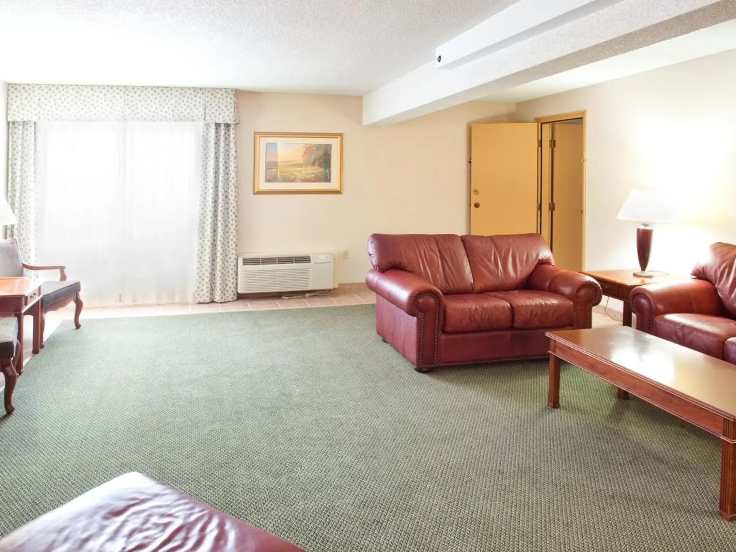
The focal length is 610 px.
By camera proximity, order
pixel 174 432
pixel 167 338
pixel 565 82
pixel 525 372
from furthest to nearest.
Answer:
pixel 565 82 > pixel 167 338 > pixel 525 372 > pixel 174 432

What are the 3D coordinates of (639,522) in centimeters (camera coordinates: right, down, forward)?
(100, 92, 233)

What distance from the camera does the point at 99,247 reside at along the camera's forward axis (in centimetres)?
629

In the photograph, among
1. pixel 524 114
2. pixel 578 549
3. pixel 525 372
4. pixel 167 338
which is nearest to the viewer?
pixel 578 549

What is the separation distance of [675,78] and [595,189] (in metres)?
1.30

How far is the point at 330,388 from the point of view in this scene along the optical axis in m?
3.82

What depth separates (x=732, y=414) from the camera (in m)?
2.37

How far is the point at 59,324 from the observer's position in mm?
5337

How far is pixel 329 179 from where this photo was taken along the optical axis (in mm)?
7114

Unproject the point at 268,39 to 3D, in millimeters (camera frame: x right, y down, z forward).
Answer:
(-720, -1701, 4391)

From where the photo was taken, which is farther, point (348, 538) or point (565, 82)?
point (565, 82)

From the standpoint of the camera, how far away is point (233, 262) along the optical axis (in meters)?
6.71

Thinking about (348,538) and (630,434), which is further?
(630,434)

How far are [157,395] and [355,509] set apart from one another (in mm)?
1742

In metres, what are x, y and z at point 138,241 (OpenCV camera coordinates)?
(-2.48, -0.37, 6.43)

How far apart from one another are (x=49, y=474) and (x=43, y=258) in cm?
429

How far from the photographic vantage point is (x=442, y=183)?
7552 mm

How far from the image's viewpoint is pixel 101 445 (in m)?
2.84

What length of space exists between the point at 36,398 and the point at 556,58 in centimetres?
368

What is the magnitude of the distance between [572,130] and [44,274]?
606 cm

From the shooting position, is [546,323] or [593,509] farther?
[546,323]

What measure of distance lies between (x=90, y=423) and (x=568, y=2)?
132 inches

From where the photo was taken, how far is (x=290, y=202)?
699 cm
